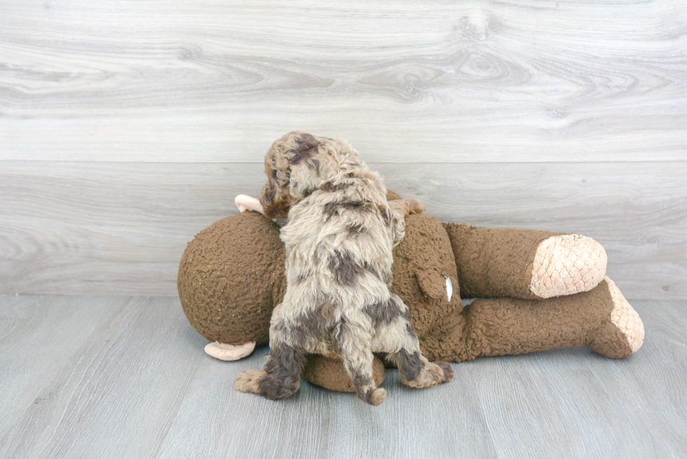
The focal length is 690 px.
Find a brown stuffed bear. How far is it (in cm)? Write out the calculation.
Position in the image: (426, 282)
Opposite edges: (177, 282), (636, 314)
Size in pixels = √((636 − 177)² + (314 − 282)²) = 460 px
Physical size ≈ 57.0 cm
Depth = focal length × physical size ÷ size in pixels = 690 × 57.0 ÷ 460 = 85.5 cm
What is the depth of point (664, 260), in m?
1.002
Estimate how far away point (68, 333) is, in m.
0.952
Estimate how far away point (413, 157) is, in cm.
96.2
